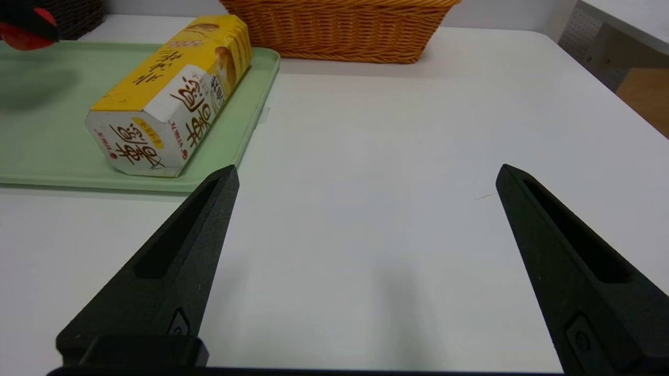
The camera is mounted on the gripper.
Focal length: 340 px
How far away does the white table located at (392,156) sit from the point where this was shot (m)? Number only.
0.302
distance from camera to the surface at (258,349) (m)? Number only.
0.178
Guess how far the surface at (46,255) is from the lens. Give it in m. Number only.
0.217
